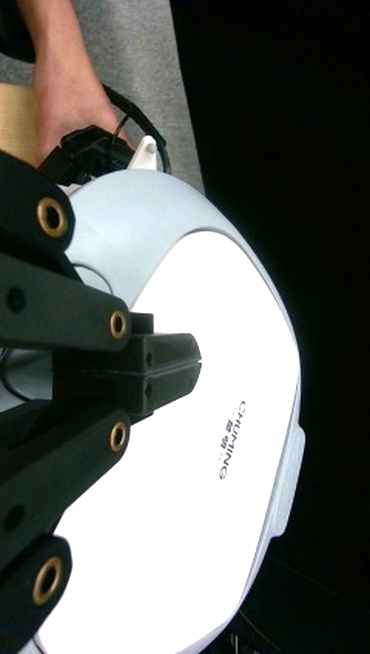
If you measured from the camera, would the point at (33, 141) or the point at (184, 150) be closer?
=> The point at (33, 141).
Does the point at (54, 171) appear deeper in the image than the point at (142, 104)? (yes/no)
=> No.
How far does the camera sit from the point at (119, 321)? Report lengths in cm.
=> 7.3 cm.
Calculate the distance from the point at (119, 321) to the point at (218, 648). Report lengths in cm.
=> 192.4 cm.
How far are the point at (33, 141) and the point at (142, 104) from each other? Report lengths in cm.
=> 111.4 cm.
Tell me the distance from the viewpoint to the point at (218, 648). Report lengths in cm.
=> 141.6 cm.
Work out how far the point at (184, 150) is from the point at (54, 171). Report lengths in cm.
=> 130.3 cm.
